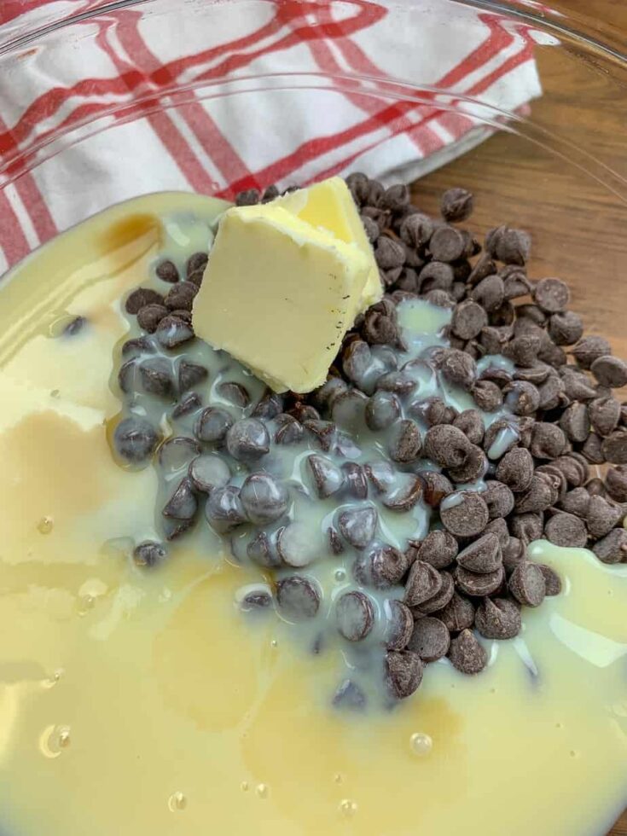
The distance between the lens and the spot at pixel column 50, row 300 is 30.6 cm.
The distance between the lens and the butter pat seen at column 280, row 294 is 27.2 cm.
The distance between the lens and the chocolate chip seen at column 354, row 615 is 26.1 cm.
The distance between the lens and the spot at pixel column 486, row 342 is 30.2 cm.
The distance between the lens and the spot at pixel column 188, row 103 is 34.0 cm.
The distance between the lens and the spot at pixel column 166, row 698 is 26.3 cm.
